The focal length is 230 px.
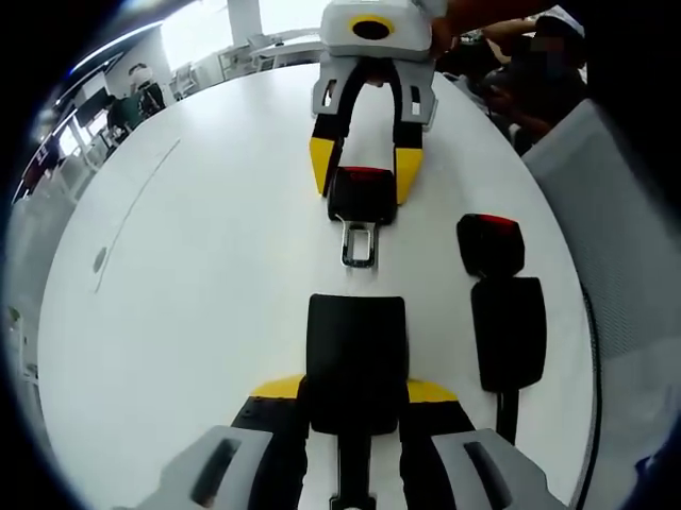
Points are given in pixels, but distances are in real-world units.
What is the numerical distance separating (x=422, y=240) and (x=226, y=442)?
17.2 centimetres

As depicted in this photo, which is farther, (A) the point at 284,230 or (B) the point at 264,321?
(A) the point at 284,230

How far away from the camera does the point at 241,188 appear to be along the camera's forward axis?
193 mm

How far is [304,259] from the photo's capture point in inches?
6.30

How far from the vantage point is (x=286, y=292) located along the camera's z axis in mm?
149

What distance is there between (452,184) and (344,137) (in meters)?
0.116

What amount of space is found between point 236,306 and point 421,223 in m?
0.156

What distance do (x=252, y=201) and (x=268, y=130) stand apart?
0.139m

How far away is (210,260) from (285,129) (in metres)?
0.197

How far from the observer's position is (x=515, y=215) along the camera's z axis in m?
0.186

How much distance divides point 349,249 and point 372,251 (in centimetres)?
1.8

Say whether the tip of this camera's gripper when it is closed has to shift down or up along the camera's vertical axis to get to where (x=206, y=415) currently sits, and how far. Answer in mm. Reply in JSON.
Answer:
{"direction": "down", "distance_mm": 42}

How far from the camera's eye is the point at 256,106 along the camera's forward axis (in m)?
0.289

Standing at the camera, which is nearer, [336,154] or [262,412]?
[262,412]

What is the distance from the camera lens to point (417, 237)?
169 millimetres

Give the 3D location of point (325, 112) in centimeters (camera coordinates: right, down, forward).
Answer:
(-2.1, -12.7, 14.5)

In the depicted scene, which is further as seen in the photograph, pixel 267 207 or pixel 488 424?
pixel 267 207

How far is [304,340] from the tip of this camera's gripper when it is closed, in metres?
0.041

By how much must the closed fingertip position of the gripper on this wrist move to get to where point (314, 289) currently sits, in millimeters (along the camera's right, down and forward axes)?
(-28, -46, 35)

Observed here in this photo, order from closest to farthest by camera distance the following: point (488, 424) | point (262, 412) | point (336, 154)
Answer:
point (262, 412), point (488, 424), point (336, 154)

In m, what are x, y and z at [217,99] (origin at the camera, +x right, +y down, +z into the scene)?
(-0.321, -0.415, 0.349)

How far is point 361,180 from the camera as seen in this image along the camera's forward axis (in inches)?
6.37

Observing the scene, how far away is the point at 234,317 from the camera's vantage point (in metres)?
0.141

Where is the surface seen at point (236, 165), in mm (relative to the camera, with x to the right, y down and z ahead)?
(-129, -121, 211)

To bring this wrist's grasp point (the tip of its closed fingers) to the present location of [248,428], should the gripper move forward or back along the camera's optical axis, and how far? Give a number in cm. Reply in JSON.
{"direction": "back", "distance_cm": 5.8}

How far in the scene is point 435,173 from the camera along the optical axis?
20.3 cm

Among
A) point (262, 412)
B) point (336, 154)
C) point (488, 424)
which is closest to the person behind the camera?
point (262, 412)
